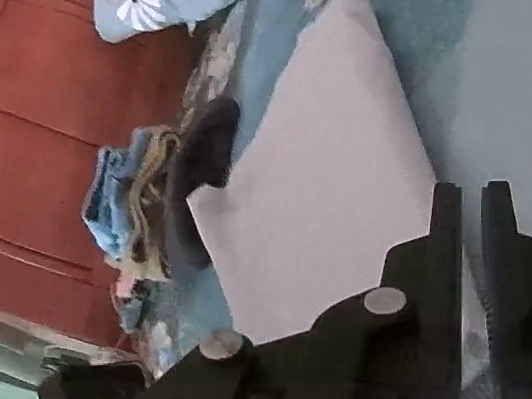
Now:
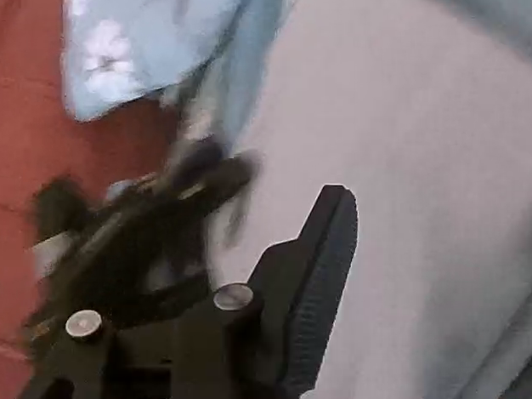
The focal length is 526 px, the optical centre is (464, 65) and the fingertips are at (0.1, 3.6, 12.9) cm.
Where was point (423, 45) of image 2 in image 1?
[386, 197]
